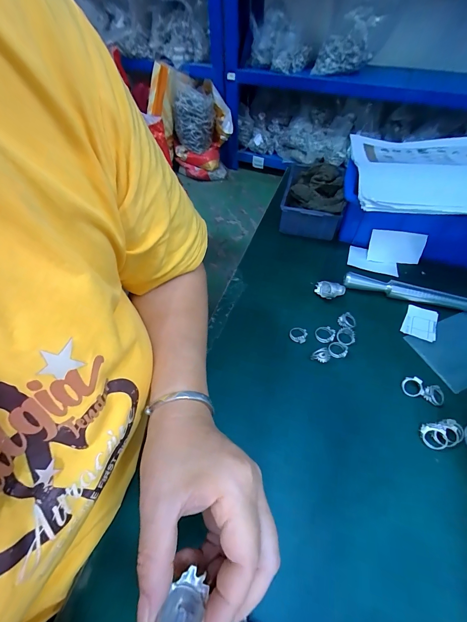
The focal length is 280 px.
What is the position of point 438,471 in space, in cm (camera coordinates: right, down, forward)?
(19.8, 15.5, 27.1)

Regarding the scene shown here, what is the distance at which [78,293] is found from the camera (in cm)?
14.8

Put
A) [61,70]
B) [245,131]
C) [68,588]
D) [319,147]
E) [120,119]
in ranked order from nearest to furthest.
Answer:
[61,70], [120,119], [68,588], [319,147], [245,131]

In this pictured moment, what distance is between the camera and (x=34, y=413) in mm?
157

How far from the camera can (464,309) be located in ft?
1.207

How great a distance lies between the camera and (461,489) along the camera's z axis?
10.41 inches

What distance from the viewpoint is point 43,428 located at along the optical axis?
163 mm

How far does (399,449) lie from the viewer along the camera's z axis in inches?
11.08

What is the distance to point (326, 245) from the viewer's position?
1.493 ft

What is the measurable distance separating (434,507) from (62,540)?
0.302 metres

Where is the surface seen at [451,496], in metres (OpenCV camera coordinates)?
(0.202, 0.173, 0.261)

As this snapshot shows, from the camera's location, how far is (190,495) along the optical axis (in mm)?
157

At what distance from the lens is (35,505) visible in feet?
0.540

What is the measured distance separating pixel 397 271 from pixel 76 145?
17.62 inches

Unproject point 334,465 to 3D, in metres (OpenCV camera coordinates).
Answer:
(0.099, 0.151, 0.275)

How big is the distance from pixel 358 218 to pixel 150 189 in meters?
0.333

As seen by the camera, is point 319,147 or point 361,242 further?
point 319,147

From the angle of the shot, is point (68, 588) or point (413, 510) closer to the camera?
point (68, 588)

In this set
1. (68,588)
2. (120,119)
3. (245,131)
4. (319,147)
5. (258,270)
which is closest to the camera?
(120,119)

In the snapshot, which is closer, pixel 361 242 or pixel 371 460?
pixel 371 460

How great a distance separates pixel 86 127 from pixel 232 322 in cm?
26.6

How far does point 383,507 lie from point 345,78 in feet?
6.777

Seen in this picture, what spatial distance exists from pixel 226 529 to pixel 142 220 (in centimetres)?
19.0
